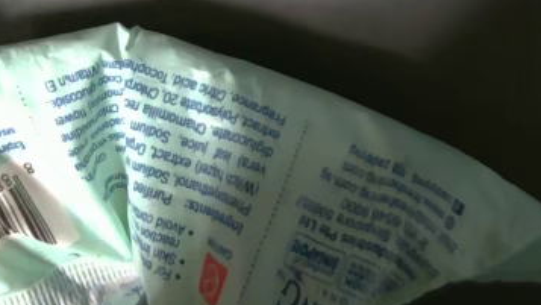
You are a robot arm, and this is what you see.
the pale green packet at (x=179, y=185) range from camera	8 centimeters.
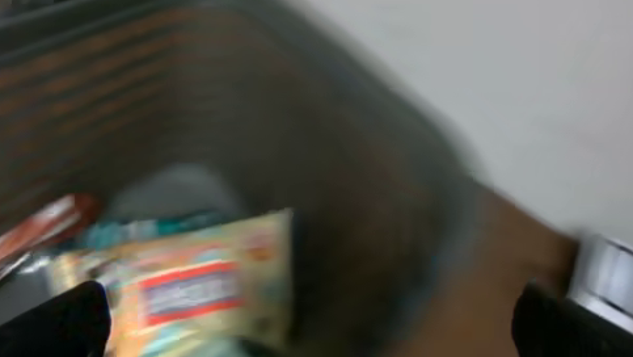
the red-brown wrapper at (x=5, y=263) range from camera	37 centimeters.
